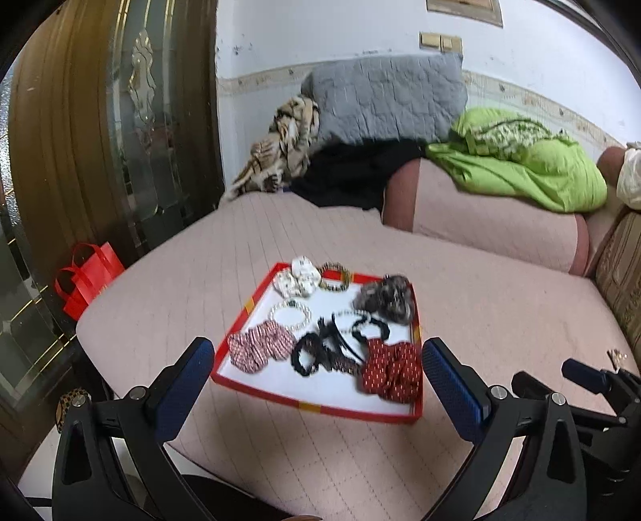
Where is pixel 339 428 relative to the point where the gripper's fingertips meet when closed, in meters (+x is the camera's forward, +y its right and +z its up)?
(0.109, 0.023, -0.150)

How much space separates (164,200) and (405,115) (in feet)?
3.354

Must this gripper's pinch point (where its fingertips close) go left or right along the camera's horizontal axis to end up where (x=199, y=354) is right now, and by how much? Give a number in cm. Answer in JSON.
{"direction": "left", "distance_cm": 5.0}

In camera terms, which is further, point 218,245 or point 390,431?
point 218,245

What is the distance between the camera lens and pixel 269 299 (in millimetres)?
423

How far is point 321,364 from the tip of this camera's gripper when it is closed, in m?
0.203

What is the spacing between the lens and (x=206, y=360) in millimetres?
95

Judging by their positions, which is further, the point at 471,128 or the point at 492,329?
the point at 471,128

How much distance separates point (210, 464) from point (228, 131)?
4.345ft

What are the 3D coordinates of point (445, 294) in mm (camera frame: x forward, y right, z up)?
(450, 256, -54)

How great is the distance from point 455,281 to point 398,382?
0.328 metres

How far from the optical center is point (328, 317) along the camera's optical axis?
39.2 centimetres

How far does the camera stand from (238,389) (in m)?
0.270

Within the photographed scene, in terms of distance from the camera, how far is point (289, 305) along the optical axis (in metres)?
0.410

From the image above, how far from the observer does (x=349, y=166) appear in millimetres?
773

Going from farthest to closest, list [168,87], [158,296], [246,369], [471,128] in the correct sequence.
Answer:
[168,87] → [471,128] → [158,296] → [246,369]

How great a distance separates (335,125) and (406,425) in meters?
0.853

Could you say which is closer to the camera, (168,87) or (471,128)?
(471,128)

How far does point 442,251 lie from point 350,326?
1.259 feet

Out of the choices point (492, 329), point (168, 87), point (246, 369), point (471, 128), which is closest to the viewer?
point (246, 369)

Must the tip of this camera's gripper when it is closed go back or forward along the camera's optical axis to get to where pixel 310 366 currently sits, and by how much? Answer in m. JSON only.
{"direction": "forward", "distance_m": 0.171}

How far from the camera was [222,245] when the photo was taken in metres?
0.596

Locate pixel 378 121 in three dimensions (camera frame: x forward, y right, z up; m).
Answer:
(0.719, 0.205, 0.503)

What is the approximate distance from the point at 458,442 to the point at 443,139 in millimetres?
844

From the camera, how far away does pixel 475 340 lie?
34.9 centimetres

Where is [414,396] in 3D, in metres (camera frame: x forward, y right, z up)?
(0.246, 0.113, -0.151)

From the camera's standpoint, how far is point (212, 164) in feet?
3.593
